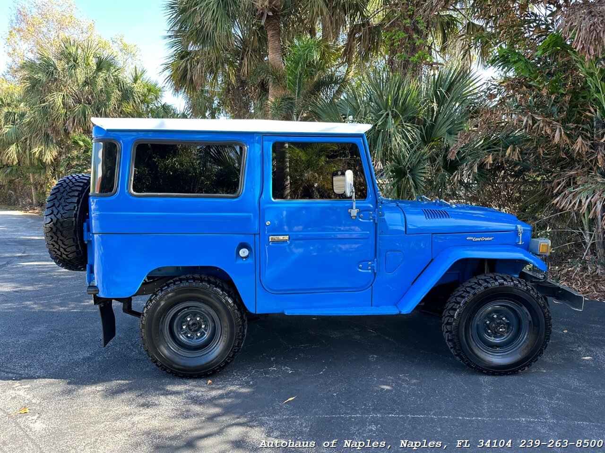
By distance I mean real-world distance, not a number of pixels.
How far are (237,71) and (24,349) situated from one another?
11.0m

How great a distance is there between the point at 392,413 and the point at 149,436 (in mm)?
1676

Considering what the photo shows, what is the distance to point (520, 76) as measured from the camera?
22.1 feet

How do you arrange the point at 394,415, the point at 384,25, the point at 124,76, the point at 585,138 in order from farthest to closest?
the point at 124,76 > the point at 384,25 > the point at 585,138 > the point at 394,415

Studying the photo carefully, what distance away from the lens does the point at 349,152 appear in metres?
4.12

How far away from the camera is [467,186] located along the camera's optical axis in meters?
7.50

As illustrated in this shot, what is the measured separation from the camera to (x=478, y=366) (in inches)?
159

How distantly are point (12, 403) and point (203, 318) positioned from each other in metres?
1.53

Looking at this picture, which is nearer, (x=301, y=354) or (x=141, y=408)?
(x=141, y=408)

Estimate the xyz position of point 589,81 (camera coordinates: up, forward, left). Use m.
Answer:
(1.81, 5.96, -3.59)

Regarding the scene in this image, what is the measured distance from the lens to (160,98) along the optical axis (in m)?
19.6

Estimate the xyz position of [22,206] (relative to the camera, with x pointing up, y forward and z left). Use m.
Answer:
(1.20, 28.56, 16.78)

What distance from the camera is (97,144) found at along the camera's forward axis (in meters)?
3.90

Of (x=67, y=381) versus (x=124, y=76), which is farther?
(x=124, y=76)

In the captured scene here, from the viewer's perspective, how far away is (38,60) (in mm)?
17969

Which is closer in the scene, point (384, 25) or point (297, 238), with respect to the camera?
point (297, 238)

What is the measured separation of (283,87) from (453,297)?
28.4 ft

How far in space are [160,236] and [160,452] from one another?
1.66 metres

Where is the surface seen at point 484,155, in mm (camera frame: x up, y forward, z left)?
(1034, 6883, -2630)

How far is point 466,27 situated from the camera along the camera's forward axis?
36.1 feet

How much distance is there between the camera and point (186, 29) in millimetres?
12609

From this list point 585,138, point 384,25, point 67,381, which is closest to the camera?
point 67,381

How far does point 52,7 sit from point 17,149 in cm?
1625
